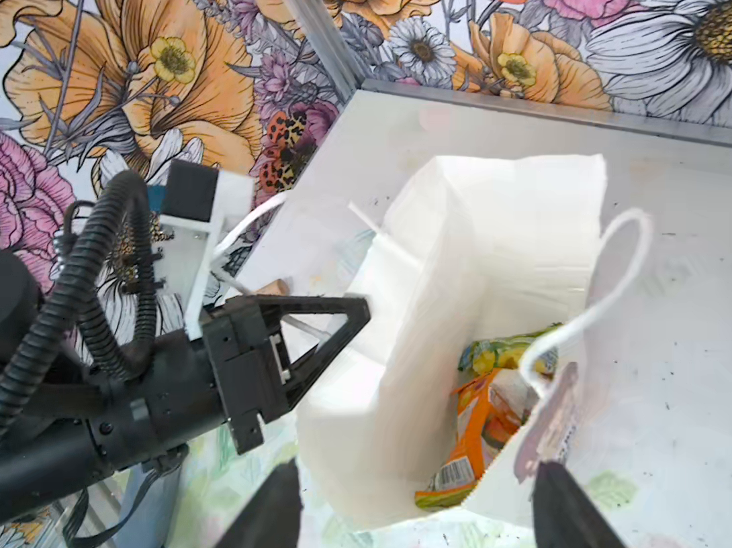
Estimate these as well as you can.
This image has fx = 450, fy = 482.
forward TCP travel left to the orange packet located at (471,431): 193mm.
gripper tip distance to the green-yellow packet located at (503,354): 377mm.
sideways move to the orange packet located at (471,431): 48mm right.
